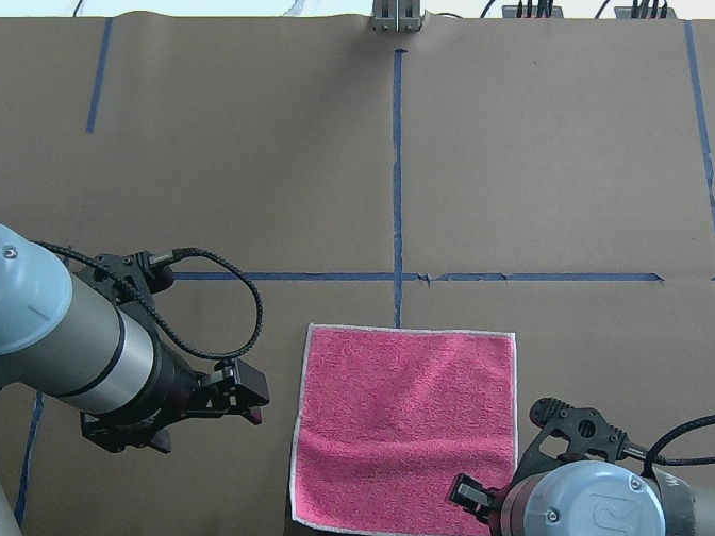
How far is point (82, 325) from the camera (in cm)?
45.5
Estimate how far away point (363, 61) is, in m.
1.014
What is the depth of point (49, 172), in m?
0.942
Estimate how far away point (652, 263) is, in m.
0.905
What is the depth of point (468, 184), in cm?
94.3
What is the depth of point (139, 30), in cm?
101.4
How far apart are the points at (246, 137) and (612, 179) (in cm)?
47.5
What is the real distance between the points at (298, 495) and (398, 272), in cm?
29.1
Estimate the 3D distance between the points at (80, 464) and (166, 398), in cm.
32.4
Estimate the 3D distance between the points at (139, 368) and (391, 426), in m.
0.353
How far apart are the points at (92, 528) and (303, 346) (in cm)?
29.9
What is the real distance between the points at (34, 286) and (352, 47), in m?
0.734
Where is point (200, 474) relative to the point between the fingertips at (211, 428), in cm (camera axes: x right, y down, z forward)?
-4.1, 6.0, 10.9
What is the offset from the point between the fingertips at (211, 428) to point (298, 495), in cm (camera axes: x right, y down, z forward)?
6.8, 7.9, 9.1
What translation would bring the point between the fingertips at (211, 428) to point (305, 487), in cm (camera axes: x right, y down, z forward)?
7.5, 7.2, 9.8
